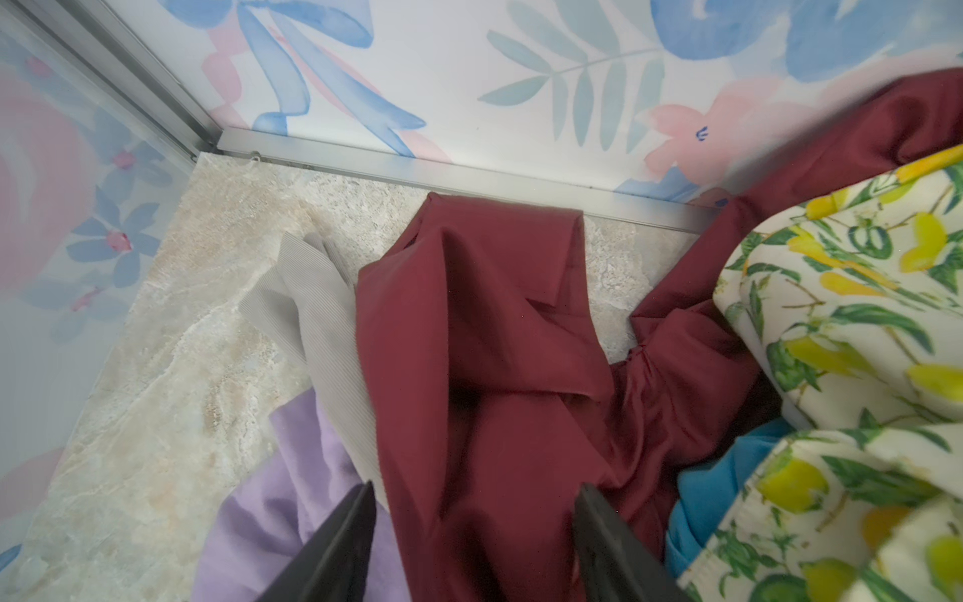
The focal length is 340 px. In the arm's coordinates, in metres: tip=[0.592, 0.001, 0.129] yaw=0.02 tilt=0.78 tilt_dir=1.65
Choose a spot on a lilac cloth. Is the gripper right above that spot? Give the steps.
Lilac cloth: at (272, 512)
Spot straight below the gripper: (481, 463)
Error right in the image ≈ -0.108 m
Error up in the image ≈ -0.020 m
Image right, in the arm's axes = (cos(yaw), sin(yaw)) = (cos(0.02), sin(0.02)) = (1.000, 0.020)
Image up, in the arm's axes = (-sin(yaw), cos(yaw)) = (-0.020, 1.000)
Move = error right · image right + error up · image up = -0.108 · (1.000, 0.020) + (-0.020) · (-0.020, 1.000) = (-0.108, -0.022) m
Target = tip + move = (0.592, 0.001) + (-0.108, -0.022) = (0.484, -0.021) m
Length of the move = √((-0.108)² + (-0.022)²) = 0.110 m
Lined up (within 0.02 m)? 0.110 ≥ 0.02, so no
